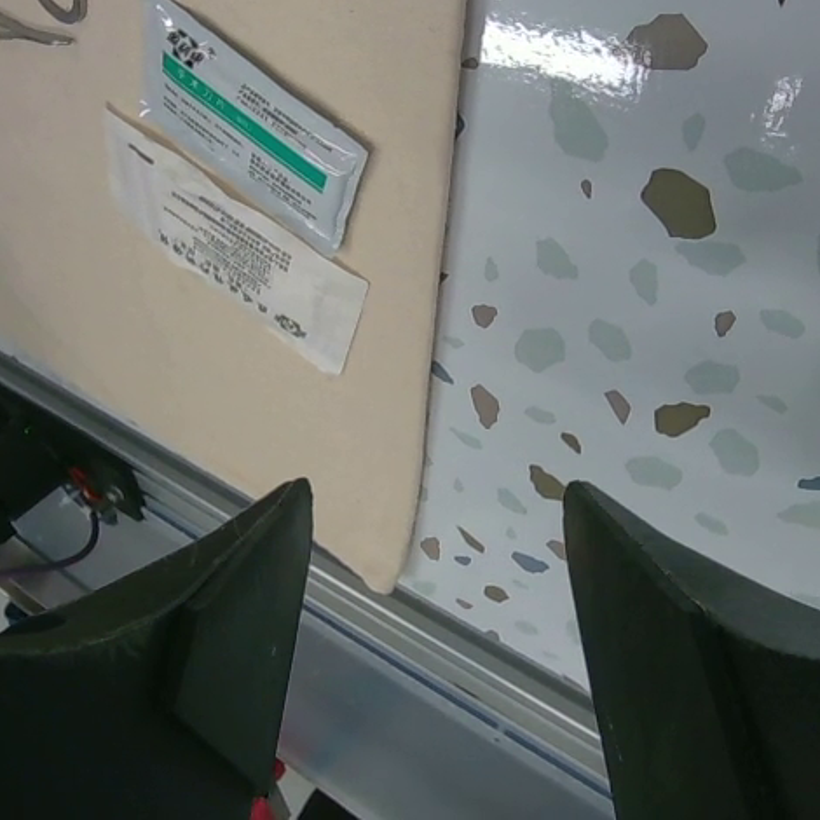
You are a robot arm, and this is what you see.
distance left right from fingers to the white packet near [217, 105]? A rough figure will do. 0.08 metres left.
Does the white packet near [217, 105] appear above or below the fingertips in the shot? Above.
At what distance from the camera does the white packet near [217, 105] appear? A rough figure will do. 0.23 metres.
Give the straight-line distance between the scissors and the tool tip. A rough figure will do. 0.27 metres.
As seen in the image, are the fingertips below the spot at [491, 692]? No.
